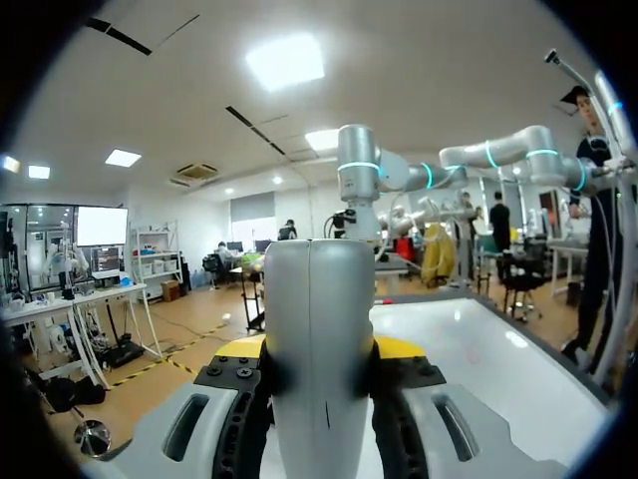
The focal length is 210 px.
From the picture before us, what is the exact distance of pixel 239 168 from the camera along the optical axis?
153.28 inches

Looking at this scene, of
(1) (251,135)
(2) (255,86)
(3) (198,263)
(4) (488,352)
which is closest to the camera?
(4) (488,352)

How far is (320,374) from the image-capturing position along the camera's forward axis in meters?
0.07

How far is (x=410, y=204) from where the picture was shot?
4.41m

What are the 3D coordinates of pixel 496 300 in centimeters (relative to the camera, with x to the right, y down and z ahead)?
(228.0, 70.9, 203.0)

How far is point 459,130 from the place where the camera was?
253.6cm

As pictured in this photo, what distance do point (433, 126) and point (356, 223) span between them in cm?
321.6

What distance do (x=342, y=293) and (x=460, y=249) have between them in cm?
239.3

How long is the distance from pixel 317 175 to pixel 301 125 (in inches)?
79.99

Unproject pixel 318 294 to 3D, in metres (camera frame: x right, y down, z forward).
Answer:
(-0.002, 0.017, 0.075)

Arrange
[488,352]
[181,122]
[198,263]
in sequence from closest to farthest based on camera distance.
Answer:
1. [488,352]
2. [181,122]
3. [198,263]

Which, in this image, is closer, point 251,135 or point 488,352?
point 488,352

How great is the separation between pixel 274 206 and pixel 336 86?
3712 mm

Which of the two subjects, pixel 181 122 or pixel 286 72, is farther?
pixel 181 122

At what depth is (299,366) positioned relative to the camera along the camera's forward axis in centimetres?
7.3

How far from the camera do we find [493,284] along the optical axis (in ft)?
8.85

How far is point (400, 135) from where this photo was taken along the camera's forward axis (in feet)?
9.79

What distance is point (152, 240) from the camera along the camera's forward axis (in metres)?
3.52

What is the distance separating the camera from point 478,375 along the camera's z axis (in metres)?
0.23

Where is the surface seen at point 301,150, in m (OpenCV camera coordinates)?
(-0.406, -1.740, 3.503)

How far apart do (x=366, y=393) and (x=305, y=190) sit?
5.17m

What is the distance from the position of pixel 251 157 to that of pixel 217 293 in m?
2.87

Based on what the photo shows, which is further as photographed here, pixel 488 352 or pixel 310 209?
pixel 310 209
